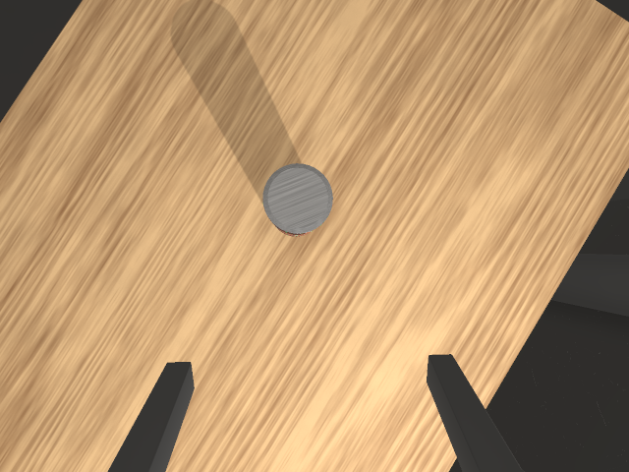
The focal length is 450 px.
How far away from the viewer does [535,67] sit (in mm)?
486

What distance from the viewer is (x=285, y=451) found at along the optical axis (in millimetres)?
464

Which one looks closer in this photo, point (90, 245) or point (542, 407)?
point (90, 245)

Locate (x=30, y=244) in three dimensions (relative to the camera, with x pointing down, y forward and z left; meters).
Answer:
(0.008, 0.455, 0.286)

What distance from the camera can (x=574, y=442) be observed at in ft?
2.13

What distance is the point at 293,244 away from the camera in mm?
469

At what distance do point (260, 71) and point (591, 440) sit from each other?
65.1 centimetres

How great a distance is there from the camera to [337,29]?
0.48m

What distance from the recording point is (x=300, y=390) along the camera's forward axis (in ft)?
1.53

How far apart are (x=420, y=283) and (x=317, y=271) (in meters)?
0.11

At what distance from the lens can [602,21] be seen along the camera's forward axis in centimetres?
49.1

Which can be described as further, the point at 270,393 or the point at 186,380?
the point at 270,393

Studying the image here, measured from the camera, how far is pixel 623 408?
23.89 inches

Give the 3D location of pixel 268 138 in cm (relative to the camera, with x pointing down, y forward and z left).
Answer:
(-10.2, 47.0, 4.8)

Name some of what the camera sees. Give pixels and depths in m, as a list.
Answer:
- can [297, 199]: 0.336 m

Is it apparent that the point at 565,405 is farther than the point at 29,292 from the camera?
Yes

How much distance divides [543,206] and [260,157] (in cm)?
30.5

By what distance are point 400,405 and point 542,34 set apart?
16.71 inches
